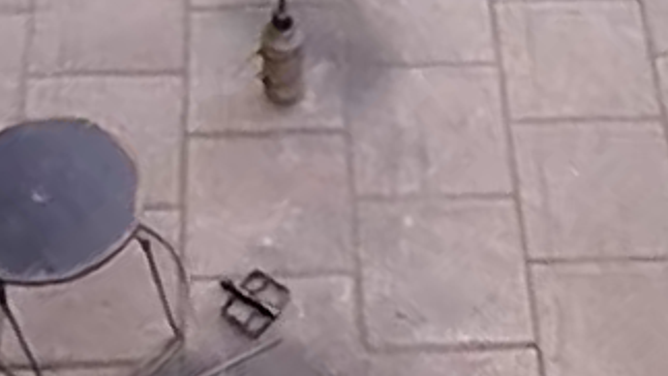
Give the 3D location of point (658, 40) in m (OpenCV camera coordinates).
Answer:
(0.524, -0.238, 1.934)

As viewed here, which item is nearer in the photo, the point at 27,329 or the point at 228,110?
the point at 27,329

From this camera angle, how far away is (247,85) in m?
1.850

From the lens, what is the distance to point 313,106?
1848mm

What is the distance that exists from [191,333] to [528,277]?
1.590 feet

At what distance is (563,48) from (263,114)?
0.497 metres

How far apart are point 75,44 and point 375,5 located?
0.480 metres

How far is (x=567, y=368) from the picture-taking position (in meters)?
1.641

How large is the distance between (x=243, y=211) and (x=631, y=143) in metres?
0.607

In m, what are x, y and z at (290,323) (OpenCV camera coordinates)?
(-0.060, 0.189, 1.673)

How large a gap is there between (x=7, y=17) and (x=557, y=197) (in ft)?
2.969

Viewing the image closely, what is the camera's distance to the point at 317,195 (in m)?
1.780

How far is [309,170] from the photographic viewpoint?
1802 mm

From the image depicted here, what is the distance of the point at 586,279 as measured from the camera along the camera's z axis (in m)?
1.722

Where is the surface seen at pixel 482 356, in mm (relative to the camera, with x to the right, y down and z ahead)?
(206, 233, 1647)

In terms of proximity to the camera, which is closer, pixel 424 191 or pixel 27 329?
pixel 27 329

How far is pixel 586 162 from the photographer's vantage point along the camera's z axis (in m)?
1.823

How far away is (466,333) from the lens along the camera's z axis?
1.664m

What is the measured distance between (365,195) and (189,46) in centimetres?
38.5

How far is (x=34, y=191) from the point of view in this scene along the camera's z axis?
142.4 centimetres
